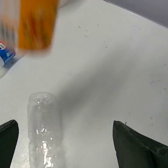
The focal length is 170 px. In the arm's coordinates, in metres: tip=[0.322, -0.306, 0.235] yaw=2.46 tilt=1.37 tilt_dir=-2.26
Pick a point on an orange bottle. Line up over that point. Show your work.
Orange bottle: pixel (33, 24)
Going straight down, the gripper lands at: (61, 164)
Error right in the picture ~ -0.038 m
Error up in the picture ~ 0.107 m
Picture right, in the arm's axes = (cos(yaw), sin(yaw)) = (cos(2.46), sin(2.46)) = (-0.777, 0.630)
Picture up, in the arm's axes = (-sin(yaw), cos(yaw)) = (-0.630, -0.777)
Move = error right * picture right + error up * picture up = -0.038 * (-0.777, 0.630) + 0.107 * (-0.630, -0.777) = (-0.038, -0.107) m
New position = tip + move = (0.322, -0.306) + (-0.038, -0.107) = (0.284, -0.413) m
Distance to move = sqrt((-0.038)**2 + (-0.107)**2) = 0.114 m
Lined up before the move (within 0.02 m)? 0.114 >= 0.02, so no
